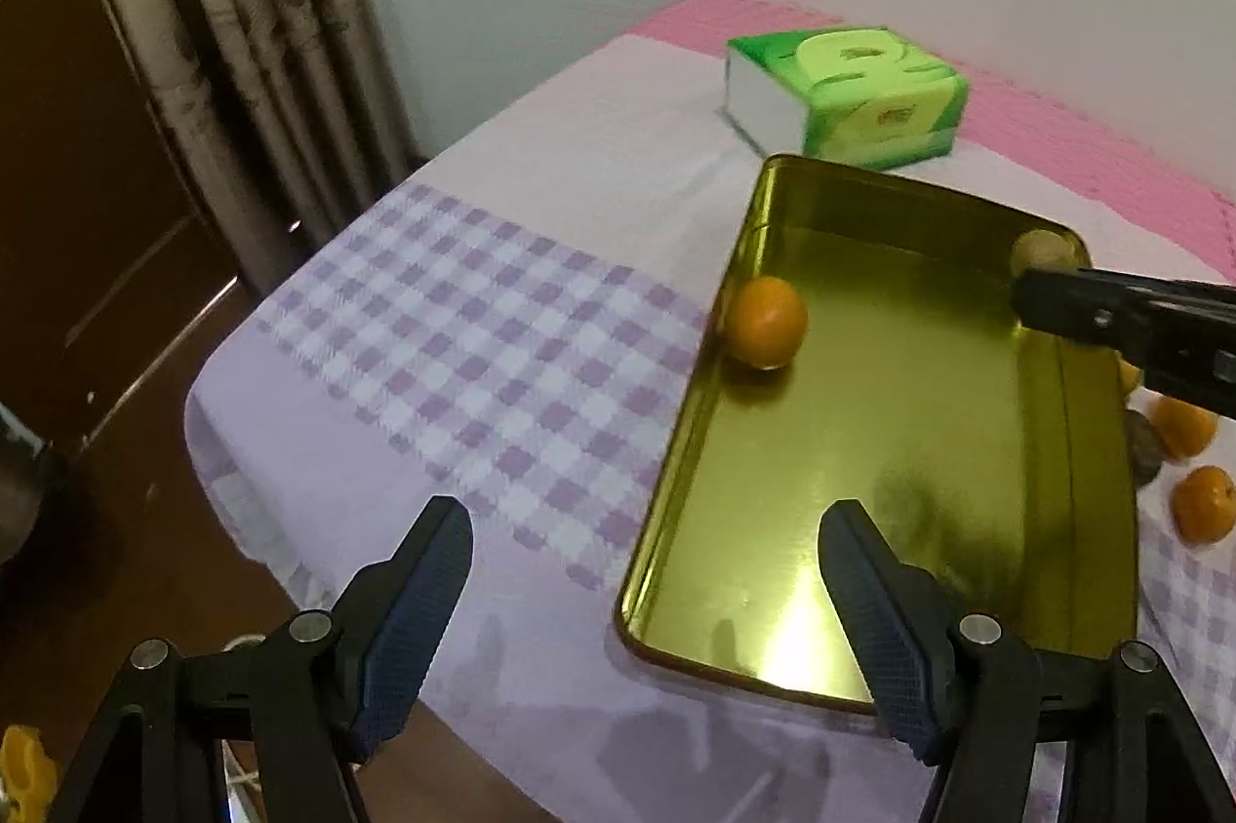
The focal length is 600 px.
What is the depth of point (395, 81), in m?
1.000
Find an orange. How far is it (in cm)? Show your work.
Pixel: (767, 314)
Endpoints: (745, 363), (786, 282)
Span in pixels = √((786 - 745)² + (363 - 282)²) = 91 px
Real span ≈ 3.9 cm
Depth = focal length · real span / span in pixels = 600 · 3.9 / 91 = 25.7 cm
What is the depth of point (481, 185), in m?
0.357
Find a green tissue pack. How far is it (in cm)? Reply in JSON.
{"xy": [848, 94], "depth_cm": 30.1}
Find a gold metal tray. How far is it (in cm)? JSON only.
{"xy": [973, 433], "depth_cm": 23.7}
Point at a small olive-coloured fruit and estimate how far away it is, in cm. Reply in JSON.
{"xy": [1146, 454], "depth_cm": 20.0}
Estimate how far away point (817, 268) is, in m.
0.298
